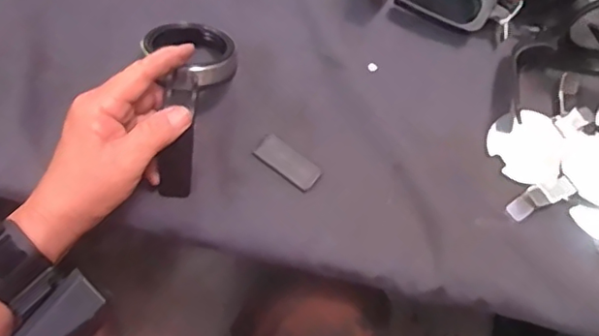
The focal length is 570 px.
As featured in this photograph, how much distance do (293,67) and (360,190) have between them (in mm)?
112

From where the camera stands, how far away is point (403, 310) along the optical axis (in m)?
0.865

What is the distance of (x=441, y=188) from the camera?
427 millimetres

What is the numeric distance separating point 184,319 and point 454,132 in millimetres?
529

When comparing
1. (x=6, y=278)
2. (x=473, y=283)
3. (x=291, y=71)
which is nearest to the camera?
(x=6, y=278)

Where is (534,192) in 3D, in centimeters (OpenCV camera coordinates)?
(16.5, 1.6, 41.9)

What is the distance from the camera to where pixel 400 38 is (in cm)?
46.9

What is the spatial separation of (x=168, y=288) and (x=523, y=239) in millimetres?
554

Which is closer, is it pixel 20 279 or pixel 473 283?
pixel 20 279

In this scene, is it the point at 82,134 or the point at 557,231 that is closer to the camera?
the point at 82,134

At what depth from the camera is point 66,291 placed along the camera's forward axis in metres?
0.341

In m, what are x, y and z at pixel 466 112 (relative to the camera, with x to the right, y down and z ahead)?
(0.128, -0.043, 0.448)

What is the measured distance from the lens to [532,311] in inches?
16.34

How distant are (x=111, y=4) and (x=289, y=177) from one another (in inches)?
8.17

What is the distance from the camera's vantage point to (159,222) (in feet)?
1.329

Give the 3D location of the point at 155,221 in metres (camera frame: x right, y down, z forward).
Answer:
(-0.103, 0.038, 0.405)

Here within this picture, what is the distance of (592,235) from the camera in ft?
1.379

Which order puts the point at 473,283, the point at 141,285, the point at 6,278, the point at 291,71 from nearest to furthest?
the point at 6,278 < the point at 473,283 < the point at 291,71 < the point at 141,285

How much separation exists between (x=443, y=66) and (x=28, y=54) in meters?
0.331

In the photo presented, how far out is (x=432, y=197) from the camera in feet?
1.390

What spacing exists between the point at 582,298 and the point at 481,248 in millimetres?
74

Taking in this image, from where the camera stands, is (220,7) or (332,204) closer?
(332,204)

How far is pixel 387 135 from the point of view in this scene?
437 millimetres
